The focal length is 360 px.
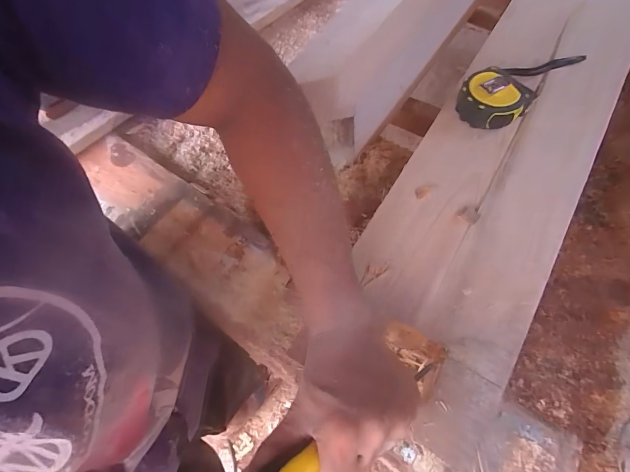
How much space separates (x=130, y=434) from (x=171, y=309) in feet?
0.416

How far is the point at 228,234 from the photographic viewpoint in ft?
1.516

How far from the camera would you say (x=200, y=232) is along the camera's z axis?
0.465 metres

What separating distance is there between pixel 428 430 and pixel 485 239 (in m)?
0.183

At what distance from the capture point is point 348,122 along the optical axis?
459 millimetres

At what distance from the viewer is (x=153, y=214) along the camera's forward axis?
486 mm

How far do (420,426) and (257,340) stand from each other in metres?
0.189

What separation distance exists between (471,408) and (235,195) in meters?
0.381

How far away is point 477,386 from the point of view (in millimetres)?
297

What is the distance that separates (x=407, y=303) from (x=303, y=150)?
171 millimetres

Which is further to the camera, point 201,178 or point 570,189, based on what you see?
point 201,178

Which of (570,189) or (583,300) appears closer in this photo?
(570,189)

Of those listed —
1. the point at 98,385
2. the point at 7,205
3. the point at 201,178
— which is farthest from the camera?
the point at 201,178

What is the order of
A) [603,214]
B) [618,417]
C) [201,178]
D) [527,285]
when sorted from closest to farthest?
[527,285]
[201,178]
[618,417]
[603,214]

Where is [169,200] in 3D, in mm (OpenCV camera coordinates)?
(-201, -49, 493)

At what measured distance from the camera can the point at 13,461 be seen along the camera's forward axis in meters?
0.206

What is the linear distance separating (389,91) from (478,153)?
0.186m

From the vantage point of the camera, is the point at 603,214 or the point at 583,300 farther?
the point at 603,214

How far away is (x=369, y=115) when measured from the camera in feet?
1.673

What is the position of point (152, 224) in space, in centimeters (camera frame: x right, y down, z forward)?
(-21.7, -1.5, 47.7)

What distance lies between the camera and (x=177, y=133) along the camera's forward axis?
0.586 m

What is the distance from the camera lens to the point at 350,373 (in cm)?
25.6

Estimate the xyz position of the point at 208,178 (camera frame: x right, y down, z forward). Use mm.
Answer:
(-156, -84, 522)
